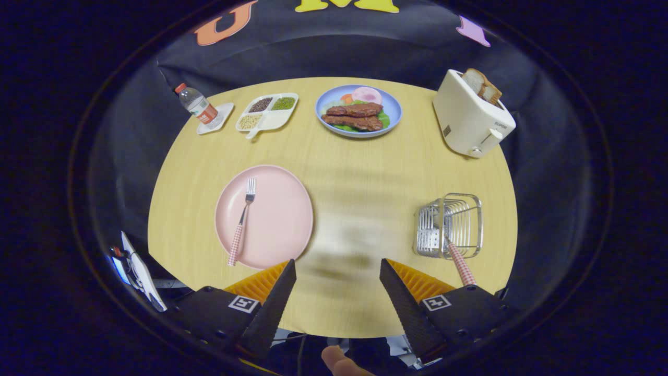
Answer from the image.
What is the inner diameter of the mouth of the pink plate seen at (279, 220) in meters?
0.193
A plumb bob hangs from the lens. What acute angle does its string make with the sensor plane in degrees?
71
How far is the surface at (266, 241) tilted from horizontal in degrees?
2
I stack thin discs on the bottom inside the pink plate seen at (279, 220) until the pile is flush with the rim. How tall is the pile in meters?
0.022
